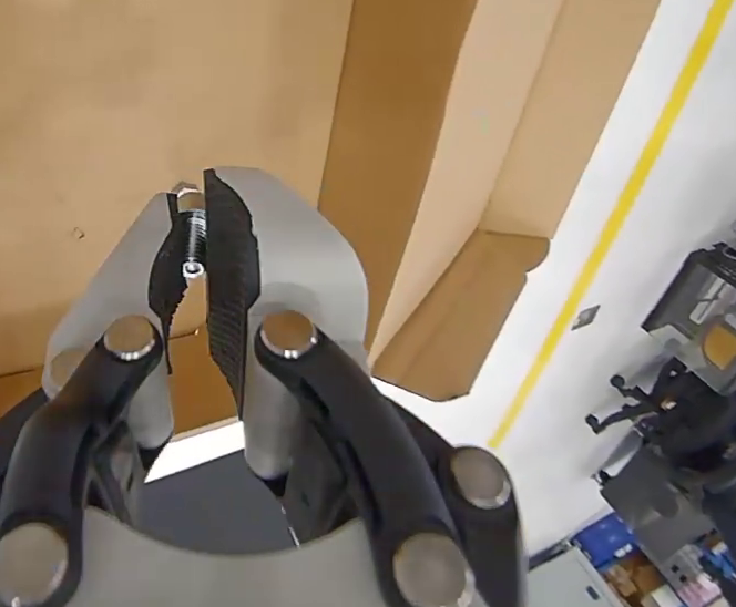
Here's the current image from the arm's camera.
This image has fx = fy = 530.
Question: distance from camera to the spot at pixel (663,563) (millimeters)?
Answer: Close to 4234 millimeters.

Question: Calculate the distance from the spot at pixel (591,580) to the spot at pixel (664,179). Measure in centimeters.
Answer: Just about 467.4 centimeters.

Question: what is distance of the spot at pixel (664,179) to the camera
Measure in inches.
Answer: Depth: 82.4 inches.

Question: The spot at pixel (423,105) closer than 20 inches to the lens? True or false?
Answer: true

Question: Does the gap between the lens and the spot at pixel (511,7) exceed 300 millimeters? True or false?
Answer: false

